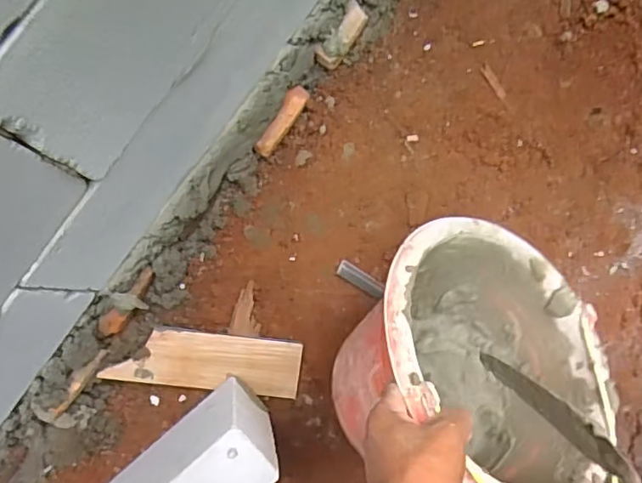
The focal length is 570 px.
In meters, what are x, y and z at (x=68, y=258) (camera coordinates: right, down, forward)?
(-0.242, 0.017, 0.551)

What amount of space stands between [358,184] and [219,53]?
12.04 inches

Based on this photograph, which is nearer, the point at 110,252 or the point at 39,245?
the point at 39,245

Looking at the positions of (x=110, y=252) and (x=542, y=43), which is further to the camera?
(x=542, y=43)

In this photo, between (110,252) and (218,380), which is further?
(218,380)

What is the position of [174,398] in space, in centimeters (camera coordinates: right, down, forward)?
(-20.2, 21.6, 79.1)

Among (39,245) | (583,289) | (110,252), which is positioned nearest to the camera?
(39,245)

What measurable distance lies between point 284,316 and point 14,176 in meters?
0.45

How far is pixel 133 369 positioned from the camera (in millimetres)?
778

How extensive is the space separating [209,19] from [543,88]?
0.50 meters

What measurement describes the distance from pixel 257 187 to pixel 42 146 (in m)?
0.40

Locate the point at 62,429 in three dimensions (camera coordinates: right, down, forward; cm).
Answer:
(-33.9, 24.7, 75.3)

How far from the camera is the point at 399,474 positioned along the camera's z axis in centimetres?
40.9

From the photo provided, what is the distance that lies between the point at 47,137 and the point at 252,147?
38.1cm

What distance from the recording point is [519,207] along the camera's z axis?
807 millimetres

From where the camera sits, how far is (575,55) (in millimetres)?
772

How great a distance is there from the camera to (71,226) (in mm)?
518

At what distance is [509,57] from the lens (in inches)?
31.99

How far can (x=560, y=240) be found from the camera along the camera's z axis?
31.06 inches

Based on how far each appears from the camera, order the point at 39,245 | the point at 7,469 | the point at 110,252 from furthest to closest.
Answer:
the point at 7,469 → the point at 110,252 → the point at 39,245

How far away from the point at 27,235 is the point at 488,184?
0.60 m

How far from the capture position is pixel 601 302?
0.79 metres

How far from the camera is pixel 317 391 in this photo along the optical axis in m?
0.79
